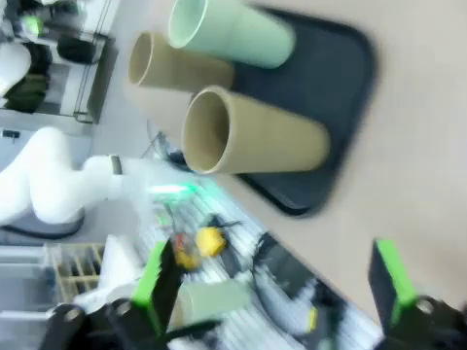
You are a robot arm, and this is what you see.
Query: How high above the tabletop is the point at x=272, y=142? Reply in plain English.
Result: The point at x=272, y=142 is 10.4 cm above the tabletop.
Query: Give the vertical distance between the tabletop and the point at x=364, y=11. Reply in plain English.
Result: Relative to the tabletop, the height of the point at x=364, y=11 is 0.0 cm.
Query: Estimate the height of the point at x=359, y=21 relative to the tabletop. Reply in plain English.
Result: Measured up from the tabletop, the point at x=359, y=21 is at 0.0 cm.
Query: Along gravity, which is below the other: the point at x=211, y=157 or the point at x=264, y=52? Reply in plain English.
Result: Of the point at x=211, y=157 and the point at x=264, y=52, the point at x=264, y=52 is lower.
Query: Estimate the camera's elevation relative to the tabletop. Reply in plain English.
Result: The lens's height over the tabletop is 35.8 cm.
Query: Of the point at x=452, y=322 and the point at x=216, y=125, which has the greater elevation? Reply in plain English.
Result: The one that's higher is the point at x=452, y=322.
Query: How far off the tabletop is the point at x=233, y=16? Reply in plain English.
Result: The point at x=233, y=16 is 12.1 cm above the tabletop.
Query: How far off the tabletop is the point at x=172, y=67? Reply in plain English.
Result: The point at x=172, y=67 is 11.9 cm above the tabletop.
